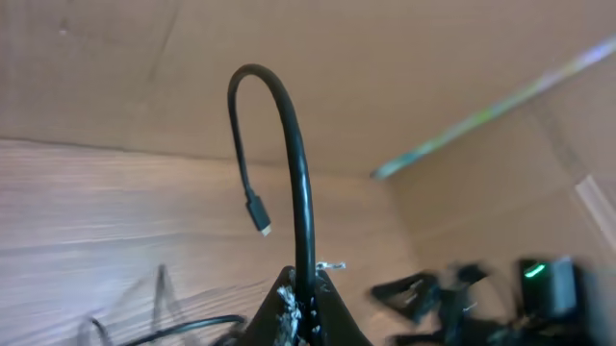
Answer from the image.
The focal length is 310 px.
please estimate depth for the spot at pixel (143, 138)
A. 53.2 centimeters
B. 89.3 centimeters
A
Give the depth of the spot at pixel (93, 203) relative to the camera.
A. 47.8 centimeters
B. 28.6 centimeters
A
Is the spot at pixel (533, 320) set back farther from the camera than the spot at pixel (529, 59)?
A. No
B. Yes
A
